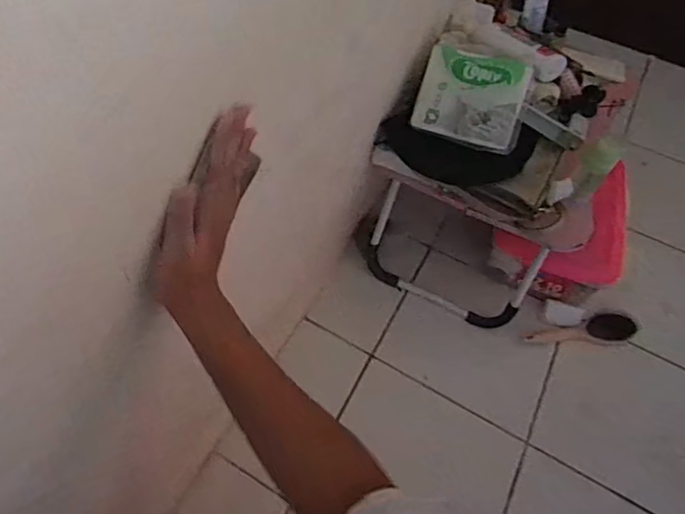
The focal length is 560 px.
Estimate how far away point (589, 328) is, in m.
1.08
